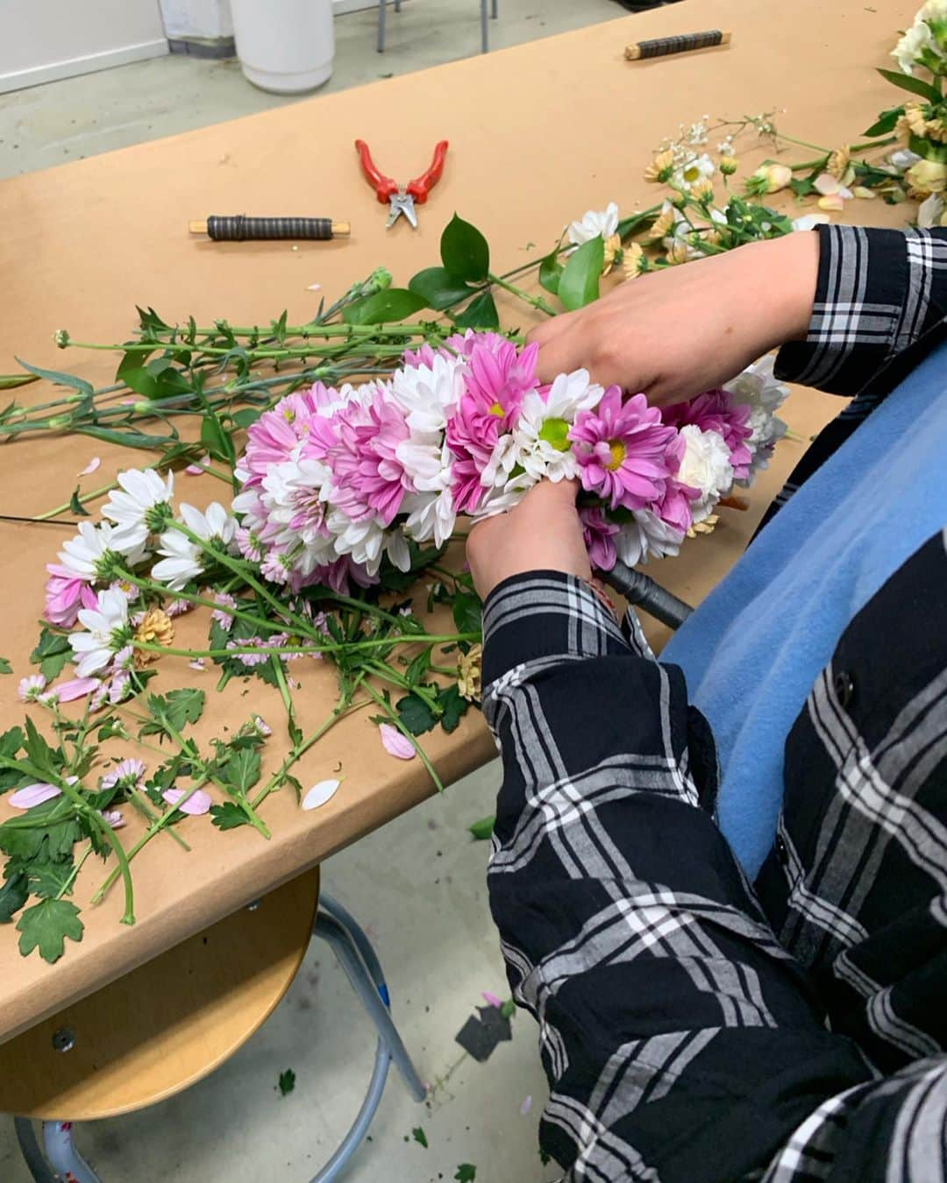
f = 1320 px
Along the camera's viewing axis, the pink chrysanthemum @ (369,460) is 0.89 m out.
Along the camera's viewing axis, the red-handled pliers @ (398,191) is 1.37 m out.
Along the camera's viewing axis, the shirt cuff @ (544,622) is 0.85 m out.
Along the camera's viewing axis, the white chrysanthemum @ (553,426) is 0.90 m out.
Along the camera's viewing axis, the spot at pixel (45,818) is 0.88 m out.
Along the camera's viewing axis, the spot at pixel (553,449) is 0.90 m out.
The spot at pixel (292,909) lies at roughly 1.21 m from the camera.
